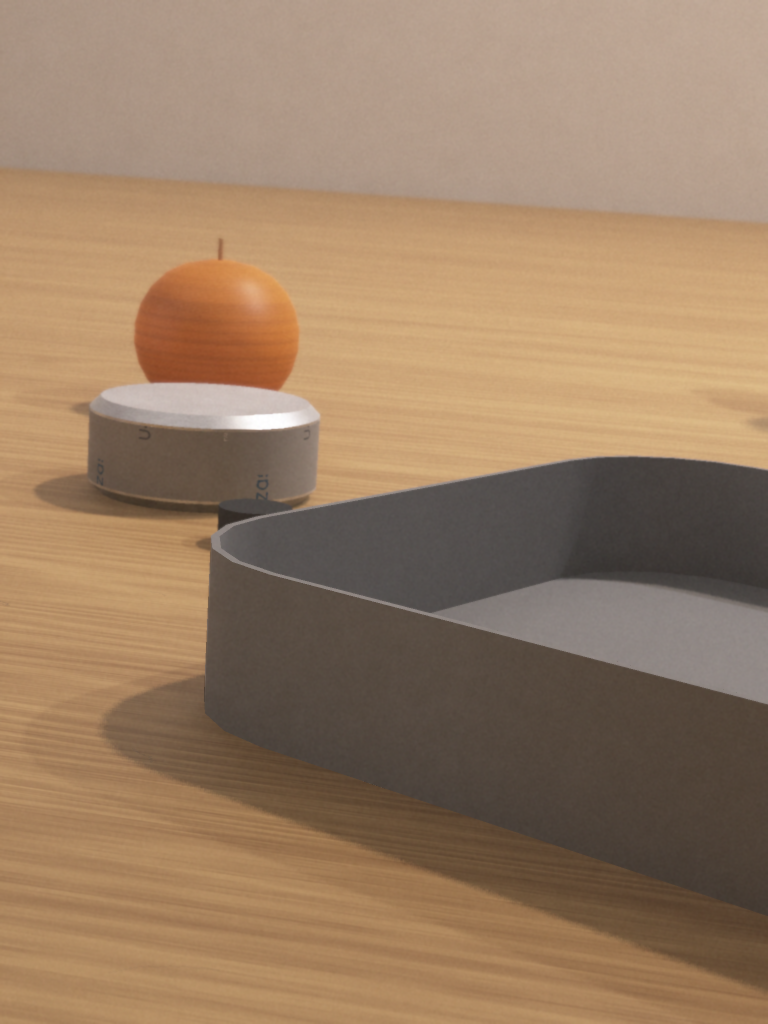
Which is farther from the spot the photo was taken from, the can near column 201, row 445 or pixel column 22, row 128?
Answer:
Pixel column 22, row 128
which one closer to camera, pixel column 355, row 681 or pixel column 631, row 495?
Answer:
Pixel column 355, row 681
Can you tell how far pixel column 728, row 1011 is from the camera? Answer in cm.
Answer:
32.5 cm
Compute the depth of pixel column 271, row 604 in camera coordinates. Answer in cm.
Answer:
43.5 cm
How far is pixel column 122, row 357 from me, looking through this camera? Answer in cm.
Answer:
107.4 cm
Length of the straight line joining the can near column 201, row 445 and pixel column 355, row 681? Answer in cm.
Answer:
26.9 cm
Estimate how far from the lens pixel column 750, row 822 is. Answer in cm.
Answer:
36.5 cm
